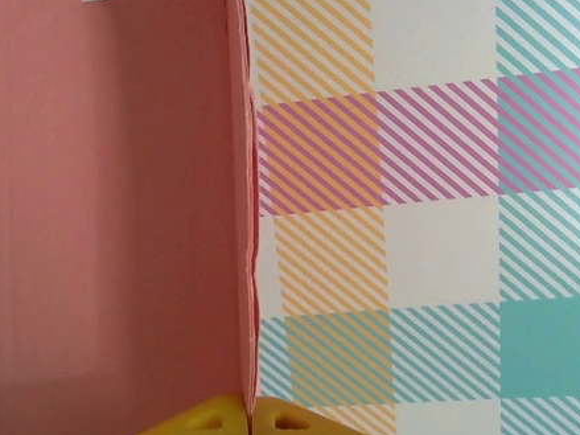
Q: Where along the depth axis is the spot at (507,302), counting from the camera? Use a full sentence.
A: The spot at (507,302) lies at roughly 423 millimetres from the camera.
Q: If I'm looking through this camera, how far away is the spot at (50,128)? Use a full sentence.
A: The spot at (50,128) lies at roughly 115 millimetres from the camera.
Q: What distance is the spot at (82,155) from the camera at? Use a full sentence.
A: The camera is separated from the spot at (82,155) by 114 millimetres.
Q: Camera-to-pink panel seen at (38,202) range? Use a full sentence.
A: From the viewpoint of this photo, the pink panel seen at (38,202) is 114 millimetres away.
